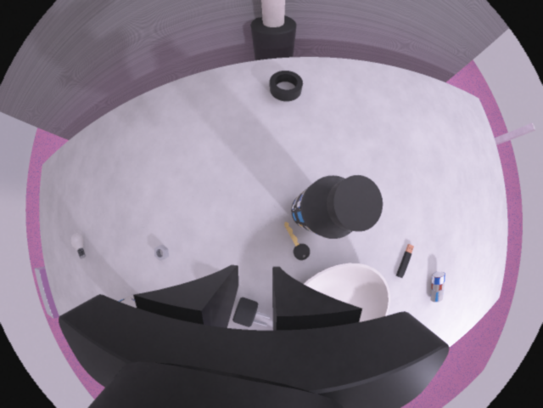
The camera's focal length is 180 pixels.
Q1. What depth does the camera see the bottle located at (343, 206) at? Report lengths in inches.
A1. 3.5

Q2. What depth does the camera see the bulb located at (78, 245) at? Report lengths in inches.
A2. 8.3

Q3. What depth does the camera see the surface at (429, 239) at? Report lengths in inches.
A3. 8.8

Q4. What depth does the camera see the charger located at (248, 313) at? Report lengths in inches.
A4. 7.4

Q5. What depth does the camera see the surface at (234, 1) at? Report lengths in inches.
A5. 7.2

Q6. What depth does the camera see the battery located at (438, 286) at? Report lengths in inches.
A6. 7.7

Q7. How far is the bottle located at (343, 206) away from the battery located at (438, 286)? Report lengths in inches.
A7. 11.8

